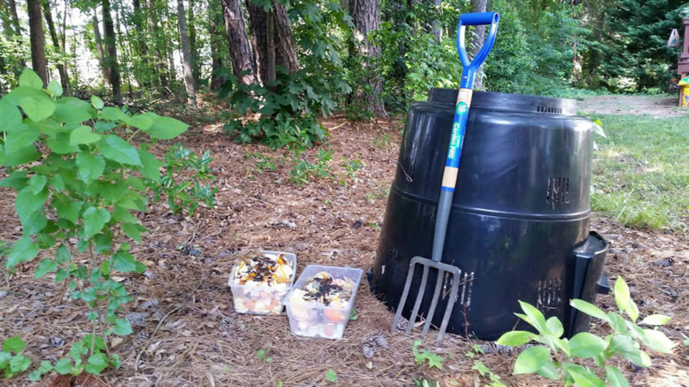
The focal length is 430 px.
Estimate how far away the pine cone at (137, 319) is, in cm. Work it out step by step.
Opposite edges: (125, 316), (149, 316)
True span ≈ 10.8 cm
Span in pixels = 149 - 125 = 24 px
Distance from the camera = focal length × true span / span in pixels = 430 × 10.8 / 24 = 193.5 cm
